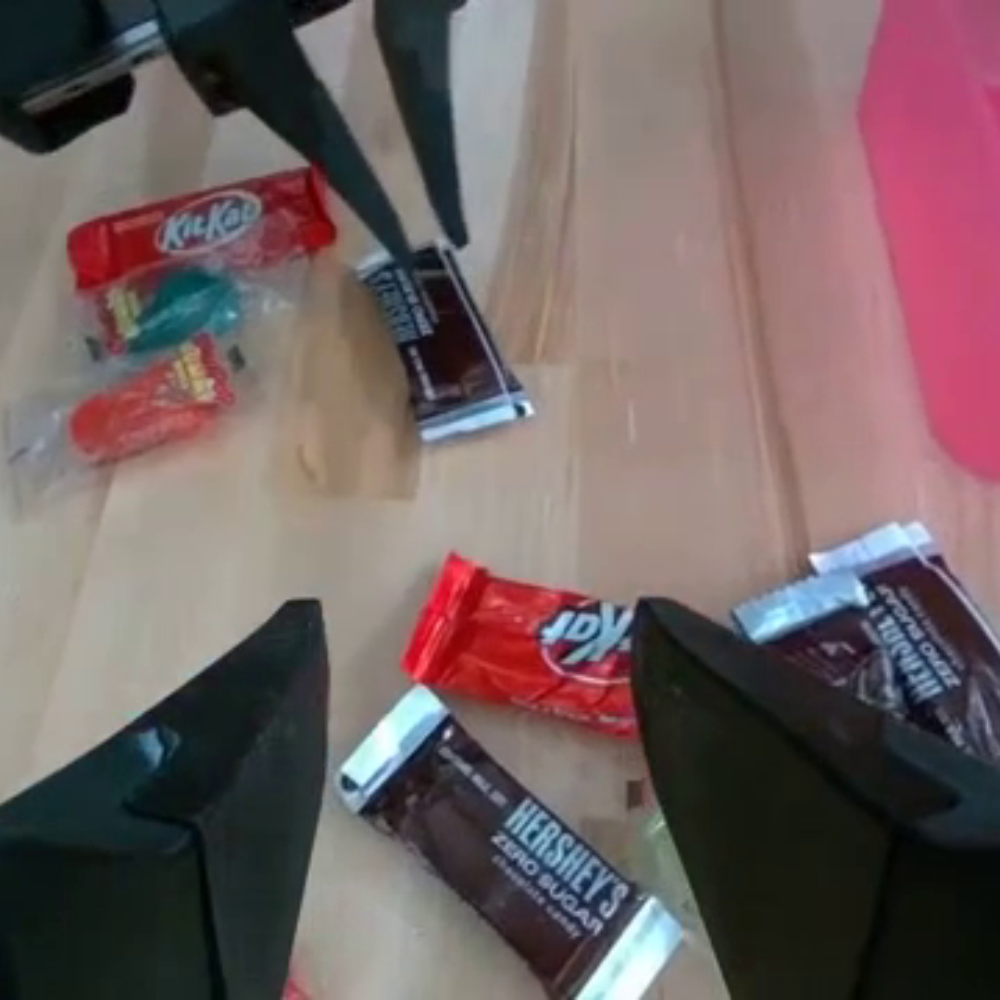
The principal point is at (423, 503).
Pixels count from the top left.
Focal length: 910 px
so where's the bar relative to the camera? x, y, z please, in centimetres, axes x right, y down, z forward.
(0.8, -4.5, 26.6)
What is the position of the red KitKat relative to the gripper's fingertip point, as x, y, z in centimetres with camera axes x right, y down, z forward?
(1.5, 1.6, 10.6)
